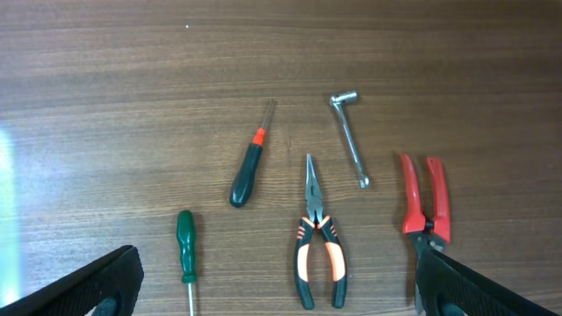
The forward distance from the fingertips along the tool axis to the black-and-red screwdriver at (248, 167) is 21.7 centimeters.
The straight-line distance between the gripper tips and the small metal wrench at (355, 156) is 27.2 centimeters.
For the fingers to line up with the black-and-red screwdriver at (248, 167), the hand should shift 3.6 centimeters left.
